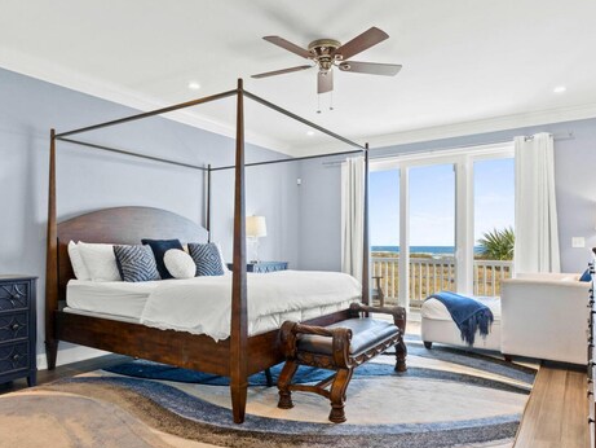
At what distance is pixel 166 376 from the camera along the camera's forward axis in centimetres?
351

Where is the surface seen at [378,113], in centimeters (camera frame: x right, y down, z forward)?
(99, -137, 544)

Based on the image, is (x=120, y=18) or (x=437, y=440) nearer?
(x=437, y=440)

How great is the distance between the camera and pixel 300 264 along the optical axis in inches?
286

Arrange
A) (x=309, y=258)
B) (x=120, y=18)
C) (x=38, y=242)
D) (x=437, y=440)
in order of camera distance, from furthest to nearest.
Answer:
(x=309, y=258)
(x=38, y=242)
(x=120, y=18)
(x=437, y=440)

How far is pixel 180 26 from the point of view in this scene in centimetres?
326

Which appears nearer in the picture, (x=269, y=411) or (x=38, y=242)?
(x=269, y=411)

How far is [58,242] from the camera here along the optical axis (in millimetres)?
3881

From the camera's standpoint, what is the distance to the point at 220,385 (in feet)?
10.7

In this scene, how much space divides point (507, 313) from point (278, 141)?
166 inches

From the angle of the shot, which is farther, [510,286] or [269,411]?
[510,286]

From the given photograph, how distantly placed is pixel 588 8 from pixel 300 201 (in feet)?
15.7

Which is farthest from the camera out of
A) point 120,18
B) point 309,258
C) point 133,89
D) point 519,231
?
point 309,258

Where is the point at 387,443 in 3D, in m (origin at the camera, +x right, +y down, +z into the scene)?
(0.49, 1.21, 2.34)

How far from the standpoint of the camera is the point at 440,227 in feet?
20.4

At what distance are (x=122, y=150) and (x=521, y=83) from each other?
415 cm

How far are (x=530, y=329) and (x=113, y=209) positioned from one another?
4198 millimetres

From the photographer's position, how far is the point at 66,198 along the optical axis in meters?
4.06

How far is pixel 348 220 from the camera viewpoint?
21.8 ft

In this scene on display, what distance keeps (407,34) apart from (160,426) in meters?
3.28

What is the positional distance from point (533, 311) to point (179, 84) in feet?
13.3

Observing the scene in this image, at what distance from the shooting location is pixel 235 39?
11.3 ft

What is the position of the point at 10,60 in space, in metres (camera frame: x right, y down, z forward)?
(-2.44, -1.38, 3.65)
